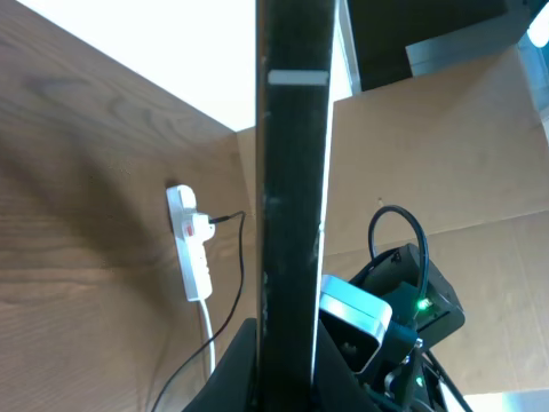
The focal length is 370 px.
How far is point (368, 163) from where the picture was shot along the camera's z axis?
3.216ft

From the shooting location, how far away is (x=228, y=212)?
0.922 m

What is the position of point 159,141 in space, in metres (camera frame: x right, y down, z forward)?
(-0.211, -0.119, 0.689)

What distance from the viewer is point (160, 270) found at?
0.601m

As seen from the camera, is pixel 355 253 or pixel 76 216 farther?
pixel 355 253

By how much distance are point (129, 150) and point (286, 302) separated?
58.8 cm

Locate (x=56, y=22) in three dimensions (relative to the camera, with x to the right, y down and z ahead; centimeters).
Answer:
(-29.1, -24.5, 50.0)

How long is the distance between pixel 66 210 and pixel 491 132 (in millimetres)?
914

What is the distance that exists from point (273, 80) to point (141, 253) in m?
0.556

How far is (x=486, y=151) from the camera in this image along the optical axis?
35.07 inches

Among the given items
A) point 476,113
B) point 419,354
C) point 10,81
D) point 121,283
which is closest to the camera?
point 419,354

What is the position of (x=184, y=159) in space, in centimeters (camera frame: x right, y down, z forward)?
(-18.3, -9.5, 76.7)

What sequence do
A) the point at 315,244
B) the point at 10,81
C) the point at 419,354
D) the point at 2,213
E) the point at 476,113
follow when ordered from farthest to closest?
the point at 476,113 > the point at 10,81 > the point at 2,213 > the point at 419,354 > the point at 315,244

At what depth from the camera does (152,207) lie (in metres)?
0.620

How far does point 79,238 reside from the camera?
0.457 meters

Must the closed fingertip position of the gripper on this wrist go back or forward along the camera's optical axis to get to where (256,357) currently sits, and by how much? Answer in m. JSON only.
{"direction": "back", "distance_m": 0.023}

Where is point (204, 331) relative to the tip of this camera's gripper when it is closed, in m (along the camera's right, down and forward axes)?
(-0.130, 0.195, 0.586)

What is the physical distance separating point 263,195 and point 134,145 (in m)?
0.605

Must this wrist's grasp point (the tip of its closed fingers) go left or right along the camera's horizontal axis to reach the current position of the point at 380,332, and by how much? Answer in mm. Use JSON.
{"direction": "right", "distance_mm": 50}

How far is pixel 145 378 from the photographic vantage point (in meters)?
0.510

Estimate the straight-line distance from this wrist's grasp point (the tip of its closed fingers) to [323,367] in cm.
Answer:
2.9

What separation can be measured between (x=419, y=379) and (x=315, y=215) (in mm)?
290

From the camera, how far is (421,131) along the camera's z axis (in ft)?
3.084

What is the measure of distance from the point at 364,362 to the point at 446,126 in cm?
87.4

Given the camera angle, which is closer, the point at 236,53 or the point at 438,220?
the point at 236,53

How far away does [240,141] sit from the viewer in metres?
1.114

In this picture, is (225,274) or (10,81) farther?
(225,274)
